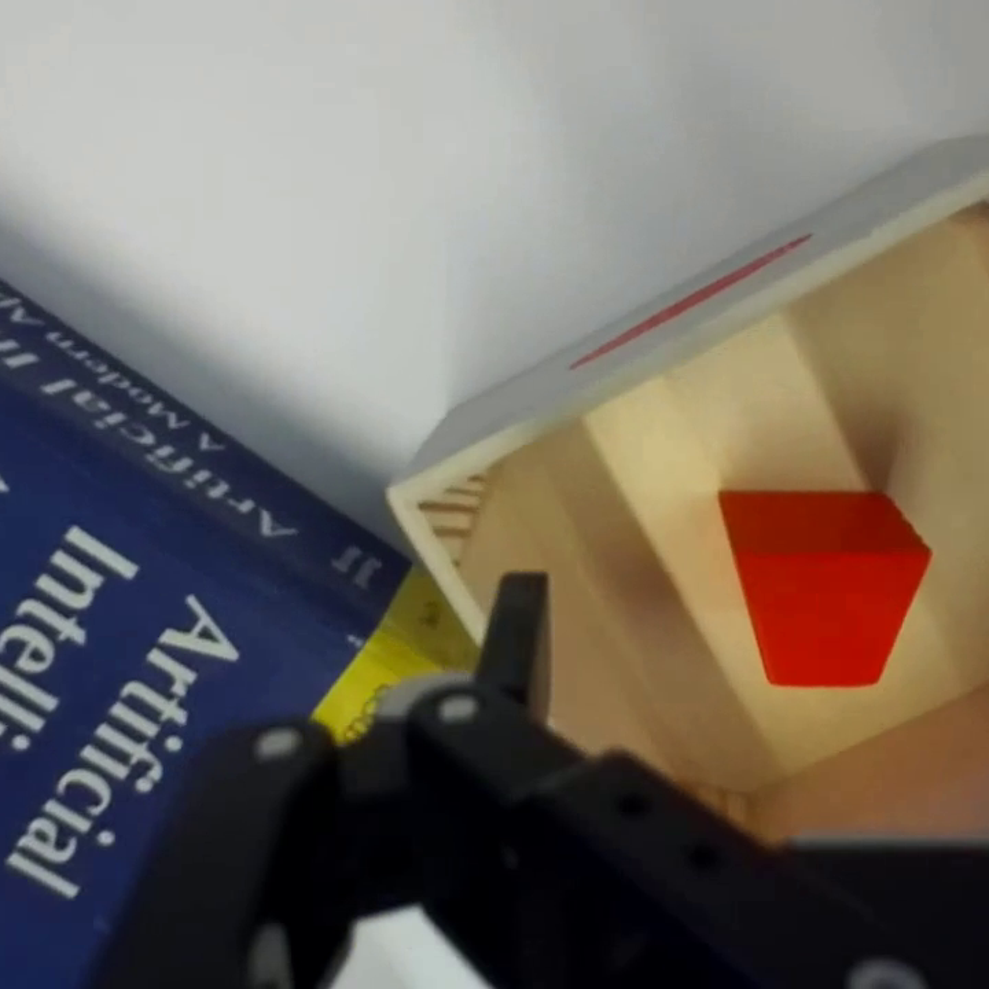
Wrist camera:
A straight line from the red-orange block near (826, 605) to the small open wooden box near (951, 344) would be 2.7 inches long.
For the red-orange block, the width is 1.5 inches.
